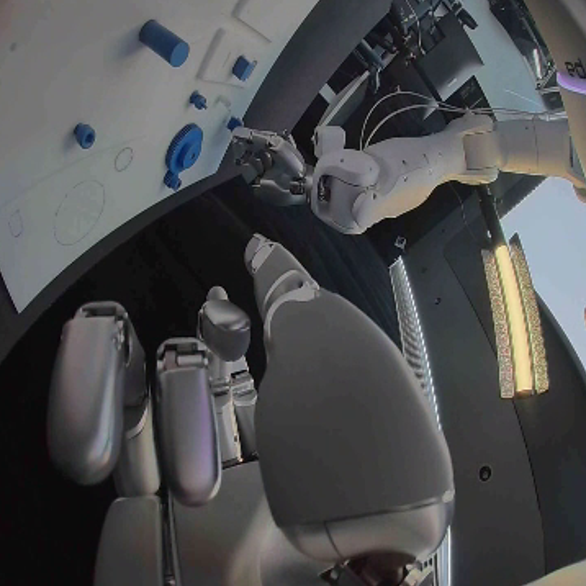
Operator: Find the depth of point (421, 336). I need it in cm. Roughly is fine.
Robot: Approx. 188 cm
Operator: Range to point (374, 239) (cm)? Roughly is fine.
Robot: Approx. 308 cm
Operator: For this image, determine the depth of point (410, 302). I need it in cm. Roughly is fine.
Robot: Approx. 234 cm
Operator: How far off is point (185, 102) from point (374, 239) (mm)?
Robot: Approx. 3175 mm
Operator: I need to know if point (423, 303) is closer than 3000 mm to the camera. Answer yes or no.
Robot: Yes
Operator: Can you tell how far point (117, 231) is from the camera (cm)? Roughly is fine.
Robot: Approx. 24 cm
